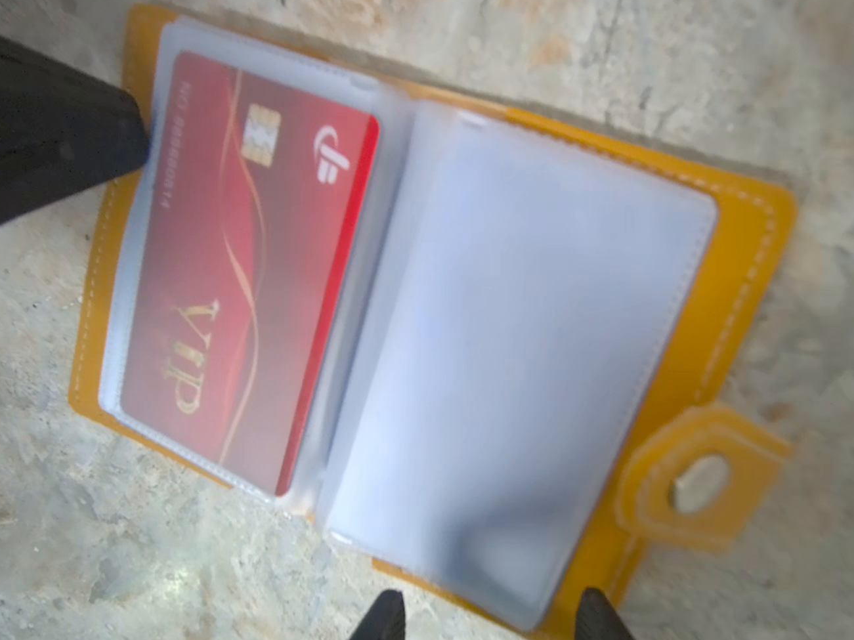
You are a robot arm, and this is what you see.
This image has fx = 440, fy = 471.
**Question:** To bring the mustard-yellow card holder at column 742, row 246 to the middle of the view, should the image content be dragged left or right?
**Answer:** left

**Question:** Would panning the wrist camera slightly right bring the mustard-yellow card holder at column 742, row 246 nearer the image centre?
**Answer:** yes

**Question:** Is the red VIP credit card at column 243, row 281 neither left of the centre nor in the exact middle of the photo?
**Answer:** no

